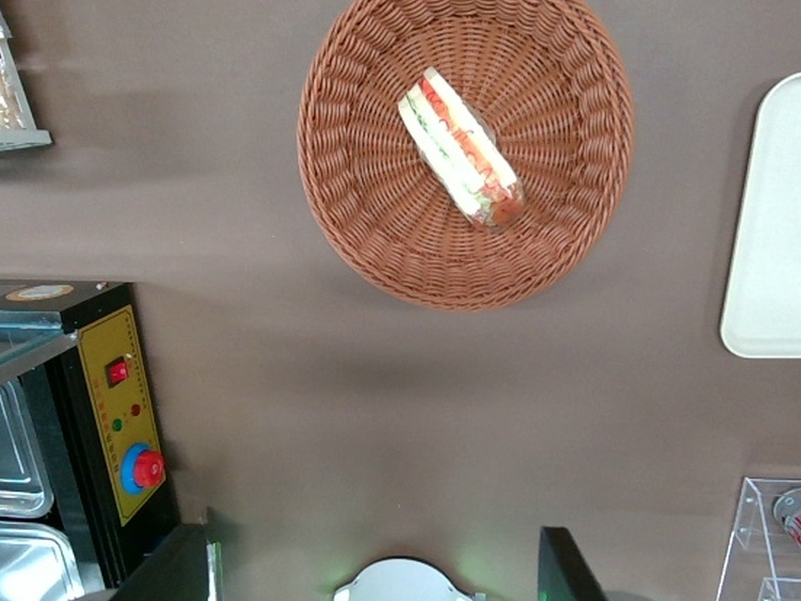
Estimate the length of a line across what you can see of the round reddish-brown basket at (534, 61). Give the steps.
Real size ≈ 28.9 cm
Edges: (300, 153), (630, 153)
Apparent size = 630 − 300 = 330 px
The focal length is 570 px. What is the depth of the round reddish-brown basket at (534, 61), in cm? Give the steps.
Distance = focal length × real size ÷ apparent size = 570 × 28.9 ÷ 330 = 49.9 cm
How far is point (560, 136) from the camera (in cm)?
52.0
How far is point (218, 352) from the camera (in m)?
0.65
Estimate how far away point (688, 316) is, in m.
0.58
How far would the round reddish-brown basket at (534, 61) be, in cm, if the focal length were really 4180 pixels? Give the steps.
Distance = focal length × real size ÷ apparent size = 4180 × 28.9 ÷ 330 = 366.1 cm
